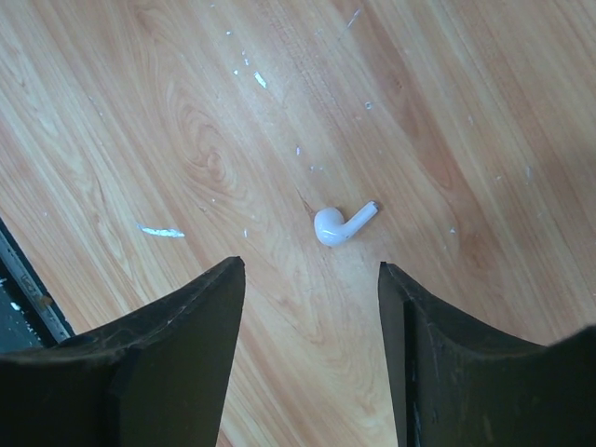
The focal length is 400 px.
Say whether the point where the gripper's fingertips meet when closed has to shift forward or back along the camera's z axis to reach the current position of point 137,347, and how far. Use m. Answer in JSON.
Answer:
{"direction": "back", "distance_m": 0.077}

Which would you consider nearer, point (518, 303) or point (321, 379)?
point (518, 303)

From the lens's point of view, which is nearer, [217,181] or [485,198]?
[485,198]

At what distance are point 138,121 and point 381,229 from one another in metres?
0.144

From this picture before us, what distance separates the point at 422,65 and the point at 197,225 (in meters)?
0.143

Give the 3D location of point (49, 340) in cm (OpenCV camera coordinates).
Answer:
(-18.3, 8.7, 30.8)

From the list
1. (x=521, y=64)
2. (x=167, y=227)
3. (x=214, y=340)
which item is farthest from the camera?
(x=167, y=227)

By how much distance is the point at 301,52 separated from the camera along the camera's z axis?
18.3 cm

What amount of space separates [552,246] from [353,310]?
9.9 centimetres

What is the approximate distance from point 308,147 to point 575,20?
119 millimetres

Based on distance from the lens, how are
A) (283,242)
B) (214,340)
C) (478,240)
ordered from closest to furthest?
(214,340) → (478,240) → (283,242)

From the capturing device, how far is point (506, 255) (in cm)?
17.5

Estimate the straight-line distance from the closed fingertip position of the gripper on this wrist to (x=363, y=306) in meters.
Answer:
0.069

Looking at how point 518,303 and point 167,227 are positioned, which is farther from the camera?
point 167,227

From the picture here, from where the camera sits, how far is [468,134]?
6.58 inches

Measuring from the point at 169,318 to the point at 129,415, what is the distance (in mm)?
27

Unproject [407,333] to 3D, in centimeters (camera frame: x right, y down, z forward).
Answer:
(2.6, 2.6, 9.2)

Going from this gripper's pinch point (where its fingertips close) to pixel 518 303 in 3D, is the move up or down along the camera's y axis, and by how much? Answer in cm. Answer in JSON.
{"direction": "down", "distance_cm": 2.0}

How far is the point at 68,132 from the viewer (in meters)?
0.242

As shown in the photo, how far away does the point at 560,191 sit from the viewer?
0.160m

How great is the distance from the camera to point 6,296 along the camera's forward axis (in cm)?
30.3

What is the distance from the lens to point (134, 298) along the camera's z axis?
260mm

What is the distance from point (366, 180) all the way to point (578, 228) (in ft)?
0.308

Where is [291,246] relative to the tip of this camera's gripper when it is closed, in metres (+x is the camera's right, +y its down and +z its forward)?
(-0.008, -0.005, 0.062)

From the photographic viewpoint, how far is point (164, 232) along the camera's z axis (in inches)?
9.35

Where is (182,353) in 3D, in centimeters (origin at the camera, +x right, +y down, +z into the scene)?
(-2.5, 2.9, 9.0)

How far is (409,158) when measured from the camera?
7.03 inches
